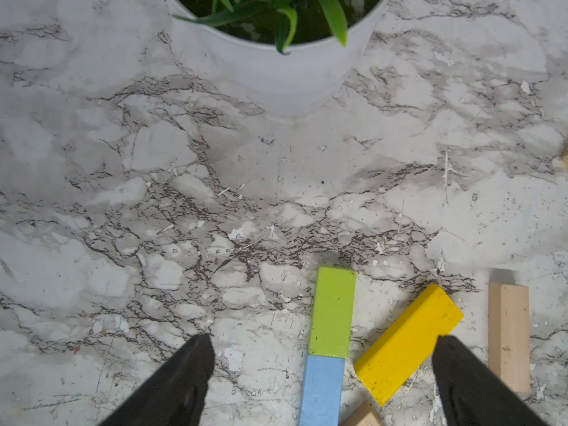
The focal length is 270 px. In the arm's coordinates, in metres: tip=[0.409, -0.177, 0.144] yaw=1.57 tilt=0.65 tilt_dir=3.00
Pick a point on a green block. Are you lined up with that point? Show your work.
Green block: at (332, 312)
Spot straight below the gripper: (304, 288)
Error right in the image ≈ 0.021 m
Error up in the image ≈ -0.015 m
Image right, in the arm's axes = (cos(yaw), sin(yaw)) = (cos(1.57), sin(1.57)) = (0.001, 1.000)
Image up, in the arm's axes = (-sin(yaw), cos(yaw)) = (-1.000, 0.001)
Move = error right × image right + error up × image up = 0.021 × (0.001, 1.000) + (-0.015) × (-1.000, 0.001) = (0.015, 0.021) m
New position = tip + move = (0.409, -0.177) + (0.015, 0.021) = (0.424, -0.156) m
Distance to move = √(0.015² + 0.021²) = 0.026 m
Lined up (within 0.02 m)? 0.026 ≥ 0.02, so no
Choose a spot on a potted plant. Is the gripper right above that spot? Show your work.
Potted plant: at (286, 71)
Spot straight below the gripper: (304, 288)
Error right in the image ≈ -0.014 m
Error up in the image ≈ 0.116 m
Image right, in the arm's axes = (cos(yaw), sin(yaw)) = (cos(1.57), sin(1.57)) = (0.001, 1.000)
Image up, in the arm's axes = (-sin(yaw), cos(yaw)) = (-1.000, 0.001)
Move = error right × image right + error up × image up = -0.014 × (0.001, 1.000) + 0.116 × (-1.000, 0.001) = (-0.116, -0.014) m
New position = tip + move = (0.409, -0.177) + (-0.116, -0.014) = (0.293, -0.191) m
Distance to move = √((-0.116)² + (-0.014)²) = 0.117 m
Lined up (within 0.02 m)? 0.117 ≥ 0.02, so no
